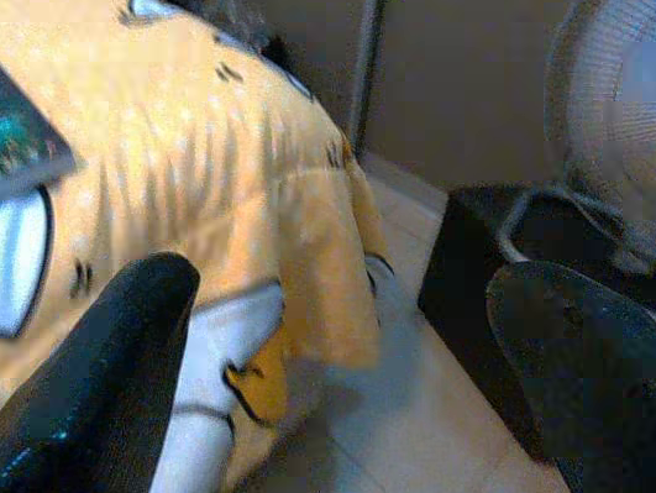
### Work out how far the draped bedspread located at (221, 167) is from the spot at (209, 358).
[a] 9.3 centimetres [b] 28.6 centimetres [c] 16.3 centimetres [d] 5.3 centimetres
c

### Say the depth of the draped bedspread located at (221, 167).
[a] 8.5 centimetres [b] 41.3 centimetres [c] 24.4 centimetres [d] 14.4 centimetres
b

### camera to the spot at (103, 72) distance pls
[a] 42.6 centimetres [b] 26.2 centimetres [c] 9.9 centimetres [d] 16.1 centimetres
a

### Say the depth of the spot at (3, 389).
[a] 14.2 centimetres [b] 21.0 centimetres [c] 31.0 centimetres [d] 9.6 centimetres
c

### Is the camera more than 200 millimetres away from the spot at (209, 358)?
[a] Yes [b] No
a

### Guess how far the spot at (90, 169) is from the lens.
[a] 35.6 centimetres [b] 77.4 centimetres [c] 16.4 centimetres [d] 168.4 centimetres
a

